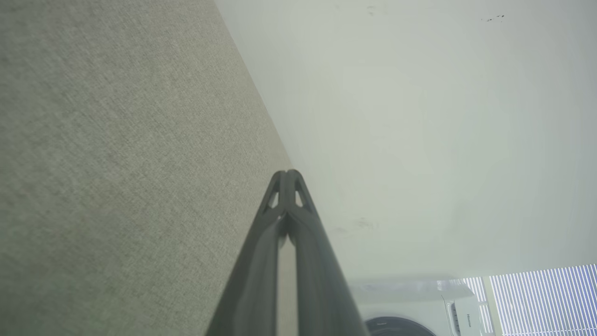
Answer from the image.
1. which one closer to camera, the surface at (202,278) or the surface at (141,127)?
Options: the surface at (141,127) | the surface at (202,278)
the surface at (141,127)
2. Is the surface at (473,236) at a shallower depth than the surface at (258,41)?
Options: Yes | No
No
3. What depth would a depth sensor at the camera report for the surface at (192,272)?
Options: 15 in | 7 in | 4 in | 2 in
7 in
4. More than 20 in between the camera and the surface at (437,175)?
Options: No | Yes
Yes
